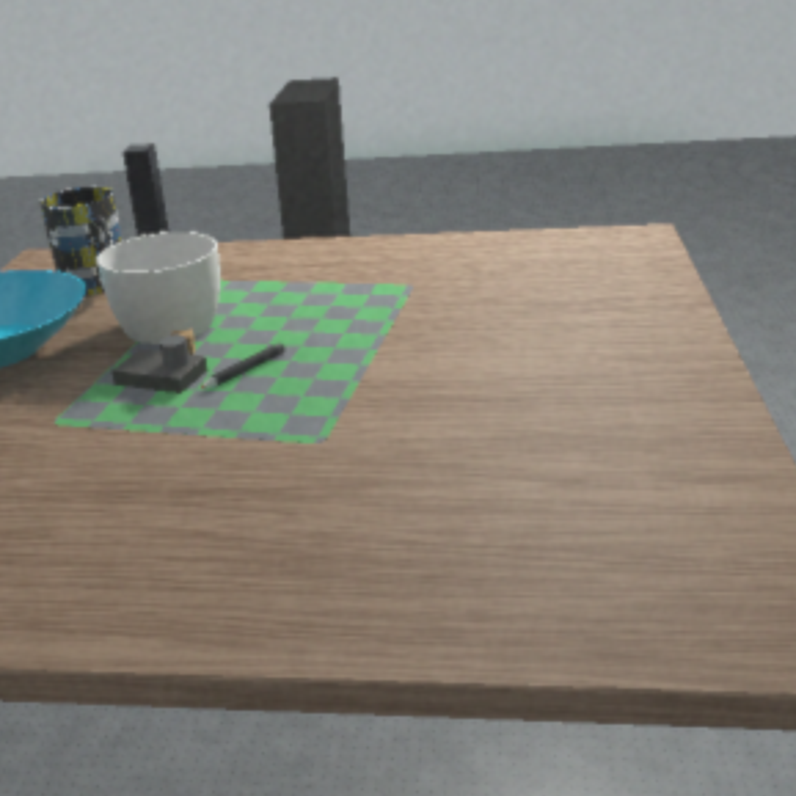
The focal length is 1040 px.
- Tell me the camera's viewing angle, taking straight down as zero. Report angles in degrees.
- 63°.
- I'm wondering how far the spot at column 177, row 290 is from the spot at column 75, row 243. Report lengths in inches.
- 9.3 inches.
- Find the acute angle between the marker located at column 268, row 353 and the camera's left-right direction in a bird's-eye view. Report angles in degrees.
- 51°.
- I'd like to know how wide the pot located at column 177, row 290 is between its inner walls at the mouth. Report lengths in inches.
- 5.1 inches.
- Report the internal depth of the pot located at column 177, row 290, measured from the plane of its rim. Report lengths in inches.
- 3.5 inches.
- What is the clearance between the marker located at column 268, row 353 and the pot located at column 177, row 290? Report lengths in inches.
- 4.0 inches.
